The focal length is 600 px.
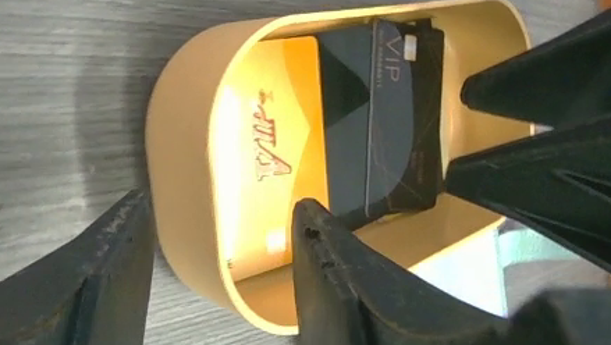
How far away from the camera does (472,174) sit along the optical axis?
210 mm

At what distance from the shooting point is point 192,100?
0.555 feet

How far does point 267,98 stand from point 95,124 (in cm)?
6.4

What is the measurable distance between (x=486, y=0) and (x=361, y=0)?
0.169 ft

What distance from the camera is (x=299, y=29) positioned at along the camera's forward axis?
218 millimetres

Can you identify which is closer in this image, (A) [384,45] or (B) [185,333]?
(B) [185,333]

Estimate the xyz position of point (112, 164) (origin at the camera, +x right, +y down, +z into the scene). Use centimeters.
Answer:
(-6.3, -0.2, 18.9)

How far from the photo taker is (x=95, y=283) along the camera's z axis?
0.09 m

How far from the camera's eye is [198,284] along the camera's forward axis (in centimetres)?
18.7

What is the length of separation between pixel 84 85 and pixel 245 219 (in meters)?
0.07

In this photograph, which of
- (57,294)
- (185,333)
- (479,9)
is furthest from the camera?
(479,9)

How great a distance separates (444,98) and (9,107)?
0.21 meters

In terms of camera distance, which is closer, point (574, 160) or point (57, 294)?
point (57, 294)

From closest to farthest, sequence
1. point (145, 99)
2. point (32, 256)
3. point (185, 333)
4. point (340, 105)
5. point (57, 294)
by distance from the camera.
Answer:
point (57, 294) → point (32, 256) → point (145, 99) → point (185, 333) → point (340, 105)

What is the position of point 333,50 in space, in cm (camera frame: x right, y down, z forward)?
(1.0, -4.8, 23.7)

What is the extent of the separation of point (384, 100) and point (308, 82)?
0.158ft

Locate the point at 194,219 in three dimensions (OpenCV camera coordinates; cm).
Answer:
(-3.3, 1.3, 17.3)

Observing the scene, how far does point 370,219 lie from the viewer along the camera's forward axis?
26.8 cm

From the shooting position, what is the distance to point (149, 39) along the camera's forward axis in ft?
0.63

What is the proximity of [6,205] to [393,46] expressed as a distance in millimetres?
171

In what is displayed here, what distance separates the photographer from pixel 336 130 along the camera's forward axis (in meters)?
0.24

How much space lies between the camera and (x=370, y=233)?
26.7 cm
